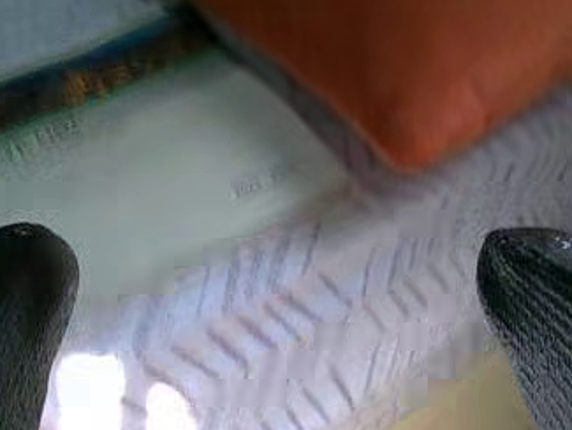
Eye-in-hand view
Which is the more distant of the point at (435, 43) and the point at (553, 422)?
point at (435, 43)
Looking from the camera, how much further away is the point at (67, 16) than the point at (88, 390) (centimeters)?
27.5
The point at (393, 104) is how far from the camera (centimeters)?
32.8
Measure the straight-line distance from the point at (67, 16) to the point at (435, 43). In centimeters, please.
39.7
